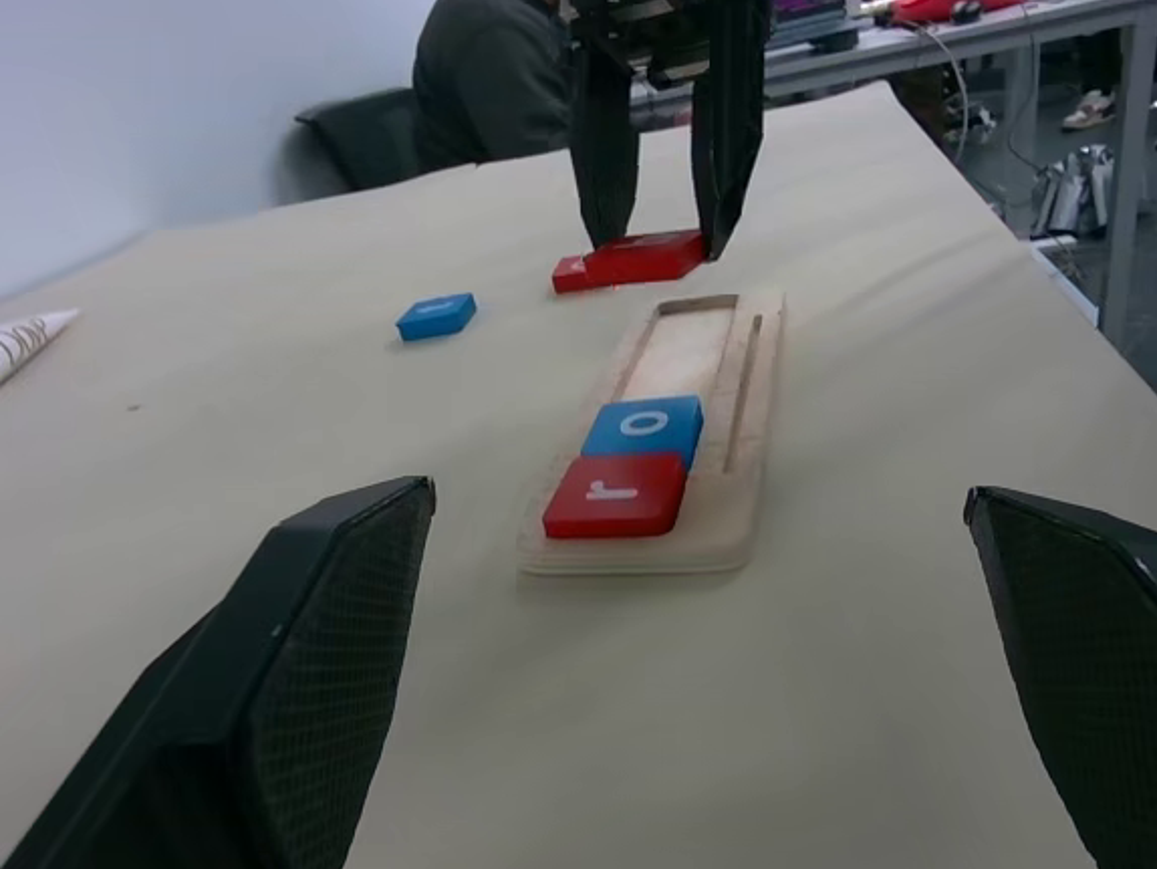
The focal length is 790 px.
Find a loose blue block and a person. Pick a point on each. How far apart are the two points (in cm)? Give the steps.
Loose blue block: at (434, 315), depth ≈ 37.1 cm
Person: at (496, 63), depth ≈ 99.3 cm
Offset across the image ≈ 44.4 cm
Depth offset = 99.3 - 37.1 = 62.2 cm
Straight-line distance = sqrt(offset across the image^2 + depth offset^2) = sqrt(44.4^2 + 62.2^2) = 76.4 cm
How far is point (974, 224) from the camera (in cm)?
36.2
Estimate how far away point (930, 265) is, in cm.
33.0
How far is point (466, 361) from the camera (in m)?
0.34
